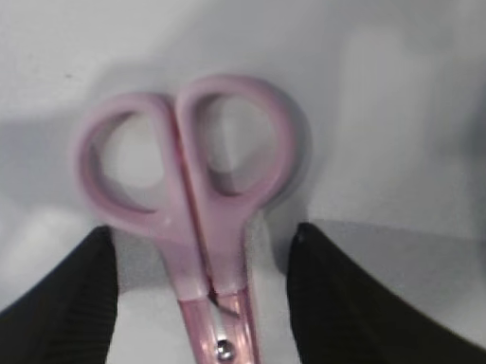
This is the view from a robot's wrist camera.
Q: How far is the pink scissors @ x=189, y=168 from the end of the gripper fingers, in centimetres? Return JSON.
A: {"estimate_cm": 2.1}
